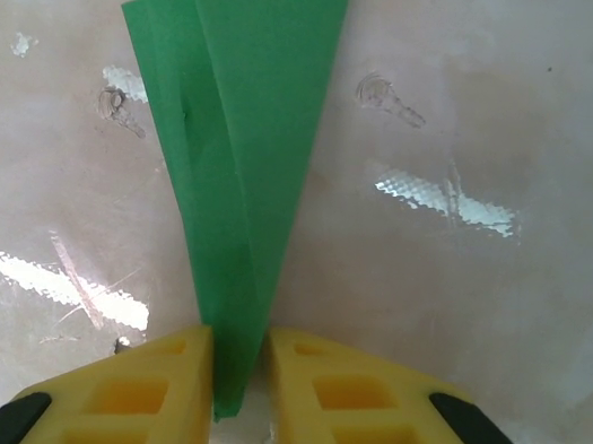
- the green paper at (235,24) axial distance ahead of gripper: 2.2cm
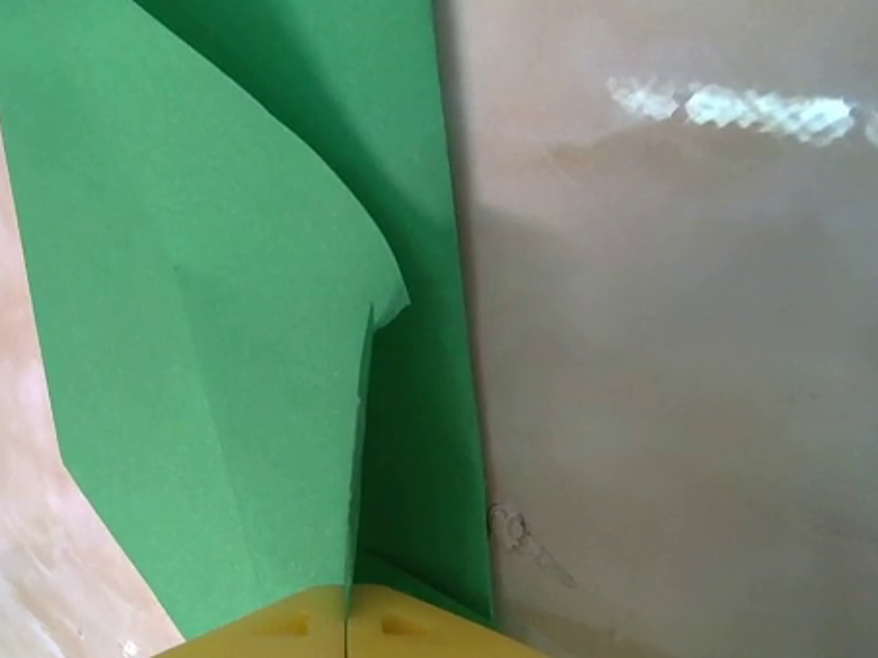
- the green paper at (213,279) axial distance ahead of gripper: 2.9cm
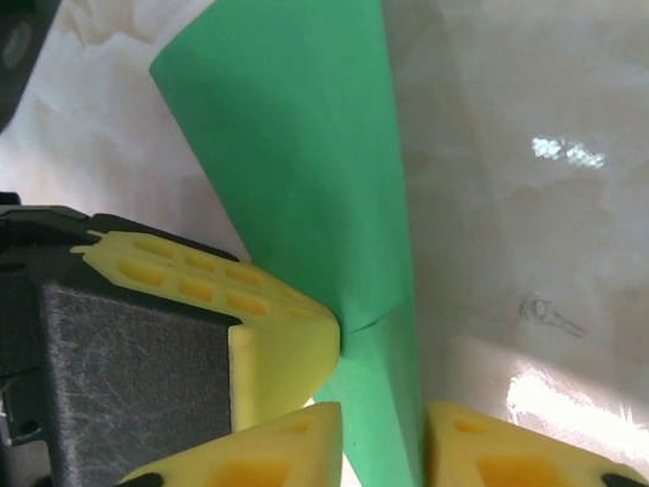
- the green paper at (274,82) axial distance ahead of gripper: 5.9cm
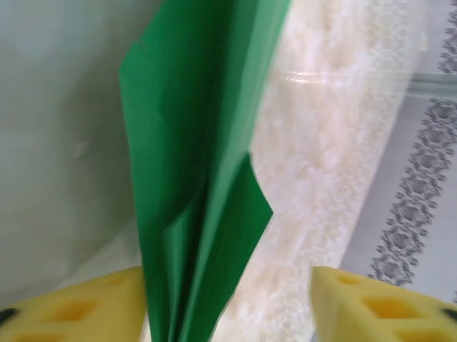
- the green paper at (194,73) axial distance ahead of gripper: 2.9cm
